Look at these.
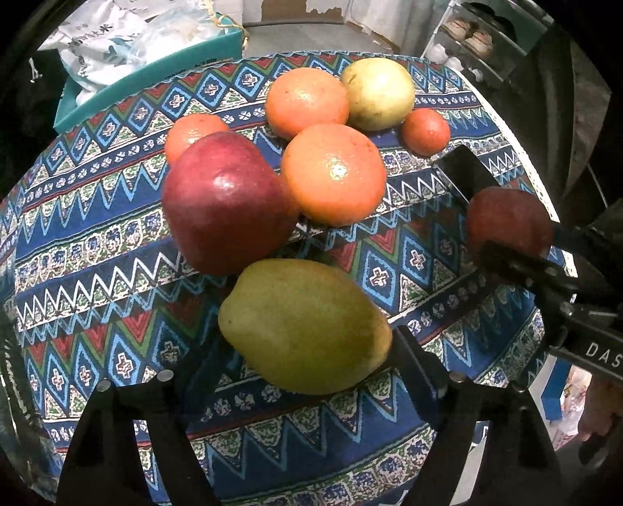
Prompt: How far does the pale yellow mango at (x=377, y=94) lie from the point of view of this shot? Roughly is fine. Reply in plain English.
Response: About 147 millimeters.

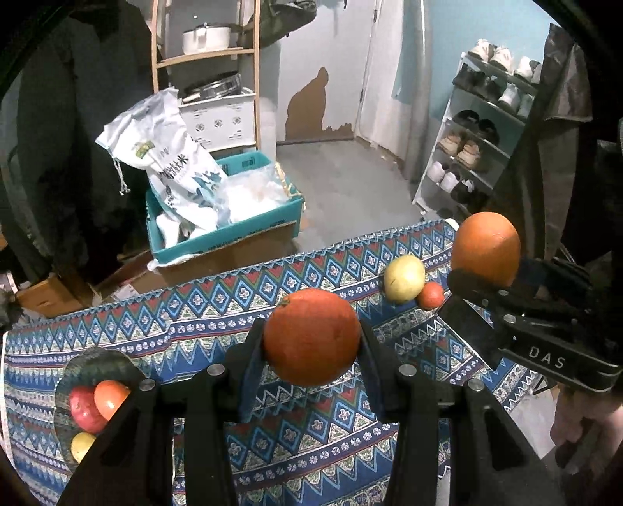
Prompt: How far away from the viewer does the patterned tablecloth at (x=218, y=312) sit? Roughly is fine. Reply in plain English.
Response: About 318 millimeters from the camera.

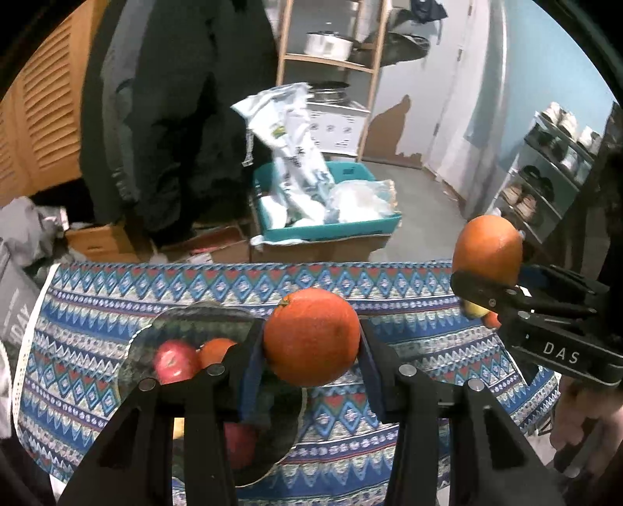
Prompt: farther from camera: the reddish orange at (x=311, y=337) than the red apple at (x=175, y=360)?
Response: nope

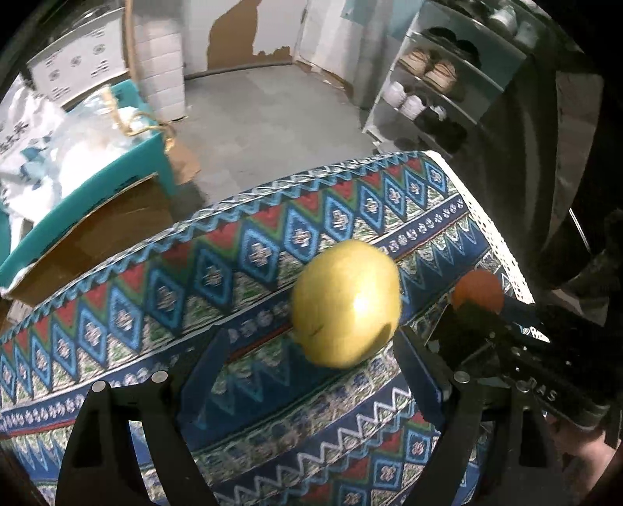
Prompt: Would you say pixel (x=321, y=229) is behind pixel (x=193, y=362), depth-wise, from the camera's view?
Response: yep

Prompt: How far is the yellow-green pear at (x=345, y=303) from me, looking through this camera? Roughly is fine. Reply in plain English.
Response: Estimated at 121 millimeters.

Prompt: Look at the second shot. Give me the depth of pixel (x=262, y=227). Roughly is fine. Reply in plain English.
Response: 517 millimeters, roughly.

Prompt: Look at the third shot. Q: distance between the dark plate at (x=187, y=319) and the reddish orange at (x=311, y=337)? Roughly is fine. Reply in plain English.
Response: Best guess: 307 millimeters.

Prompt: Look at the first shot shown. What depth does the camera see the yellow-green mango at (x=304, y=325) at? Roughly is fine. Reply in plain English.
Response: Around 85 millimeters.

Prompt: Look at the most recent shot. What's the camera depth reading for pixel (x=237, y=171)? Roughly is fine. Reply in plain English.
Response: Estimated at 682 millimeters.

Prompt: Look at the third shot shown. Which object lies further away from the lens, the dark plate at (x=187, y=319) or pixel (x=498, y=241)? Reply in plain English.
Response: The dark plate at (x=187, y=319) is the more distant one.

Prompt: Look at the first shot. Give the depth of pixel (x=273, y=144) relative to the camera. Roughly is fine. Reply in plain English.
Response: It's roughly 174 millimeters from the lens.

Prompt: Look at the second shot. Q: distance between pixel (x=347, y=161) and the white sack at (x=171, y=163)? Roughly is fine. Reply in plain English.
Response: roughly 1248 millimeters

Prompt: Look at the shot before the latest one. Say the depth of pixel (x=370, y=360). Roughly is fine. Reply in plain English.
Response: Close to 86 millimeters.

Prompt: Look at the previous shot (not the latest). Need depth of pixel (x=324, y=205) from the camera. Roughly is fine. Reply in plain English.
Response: Approximately 585 millimeters.

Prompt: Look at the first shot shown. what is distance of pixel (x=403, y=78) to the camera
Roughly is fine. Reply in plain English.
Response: Approximately 144 millimeters.

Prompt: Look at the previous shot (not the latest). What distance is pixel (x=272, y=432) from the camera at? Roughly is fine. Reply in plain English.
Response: It's 225 millimeters away.

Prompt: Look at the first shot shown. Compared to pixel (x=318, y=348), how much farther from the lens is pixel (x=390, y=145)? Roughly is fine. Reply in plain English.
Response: About 112 millimeters.

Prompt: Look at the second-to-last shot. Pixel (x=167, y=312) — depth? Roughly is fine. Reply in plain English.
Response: 323 millimeters or so.

